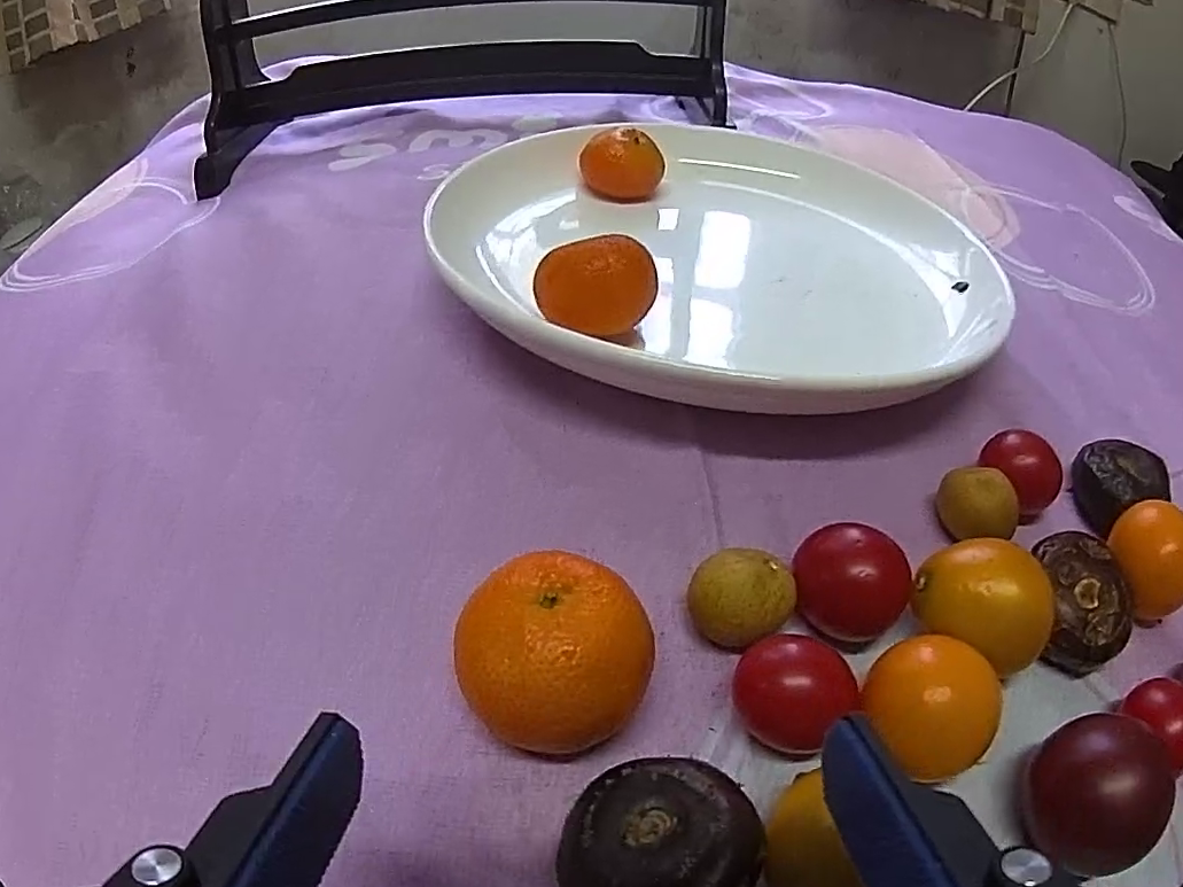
Given the purple cloth and the big orange at pixel (552, 644), the farther one from the lens is the purple cloth.
The big orange at pixel (552, 644) is roughly 0.04 m across.
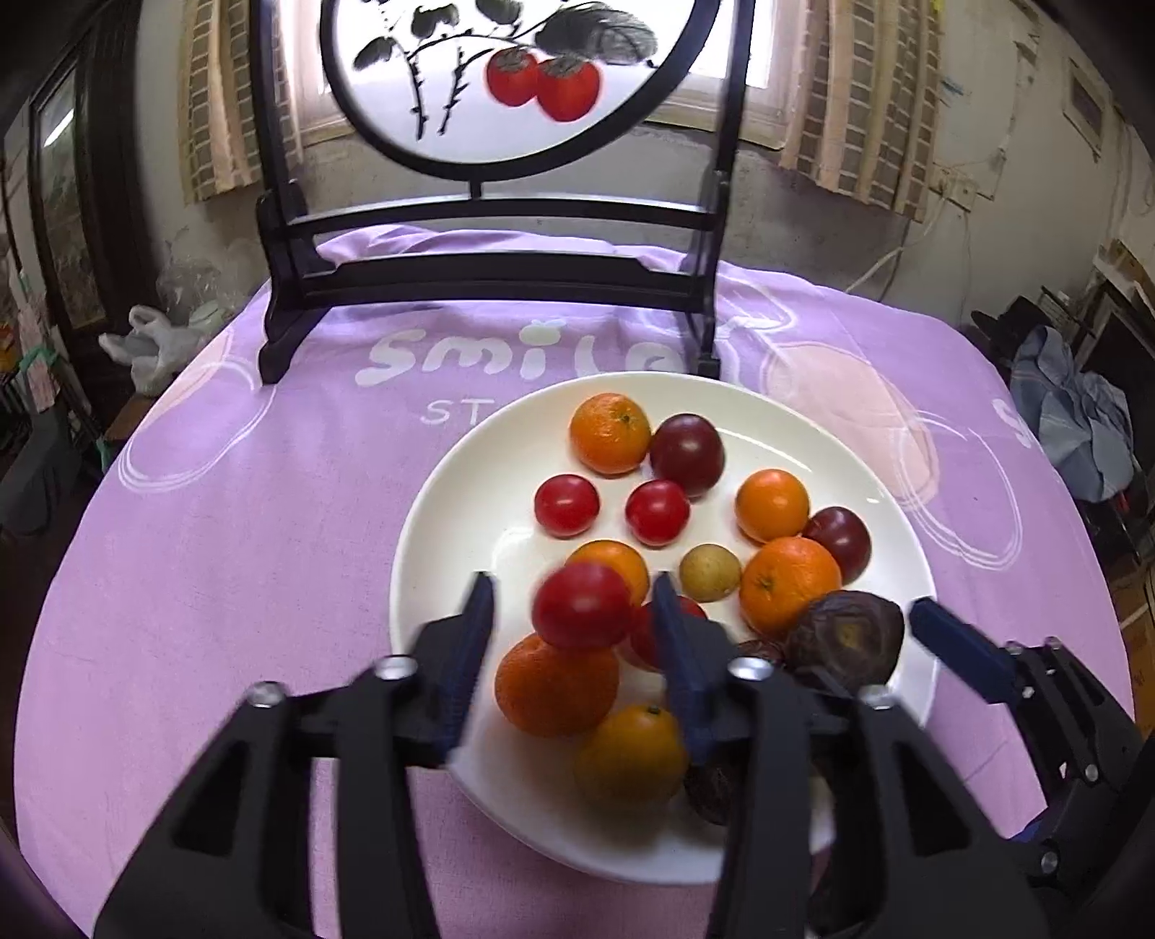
Given the white plate and the dark wrinkled fruit at pixel (848, 633), the farther one from the lens is the white plate.
The red tomato at pixel (655, 506) is roughly 0.03 m across.
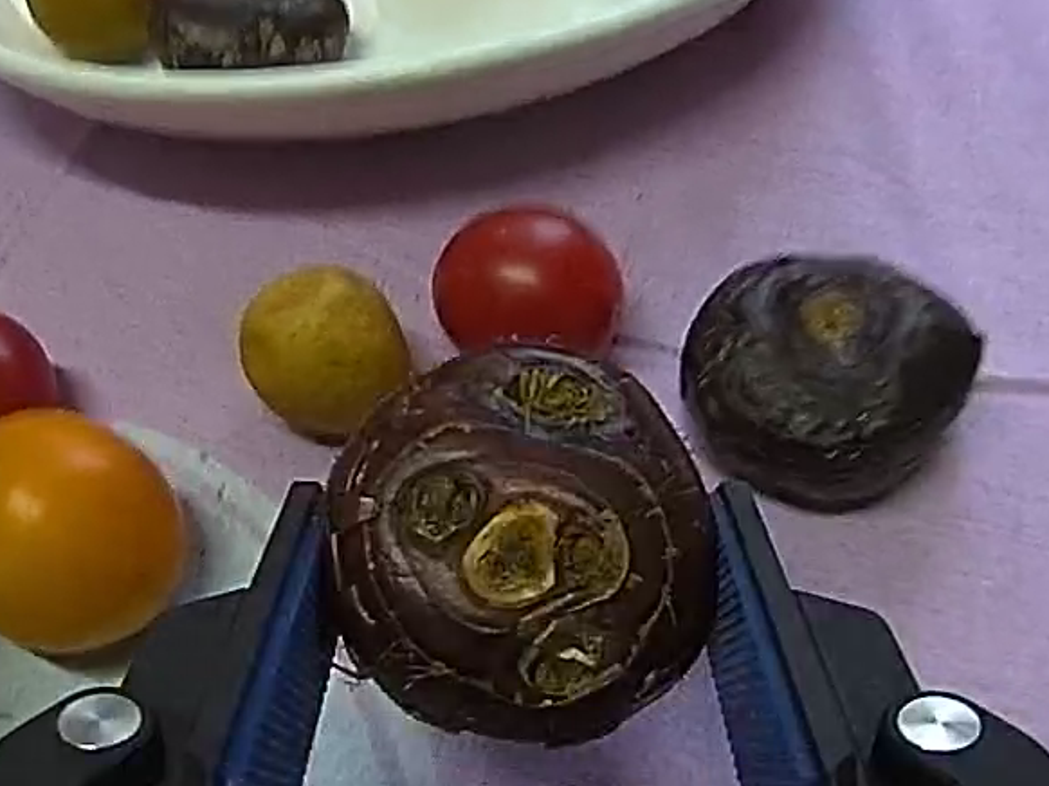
Given the red tomato at pixel (541, 278) and the dark fruit at pixel (521, 538), the farther one from the lens is the red tomato.
The dark fruit at pixel (521, 538) is roughly 0.04 m across.
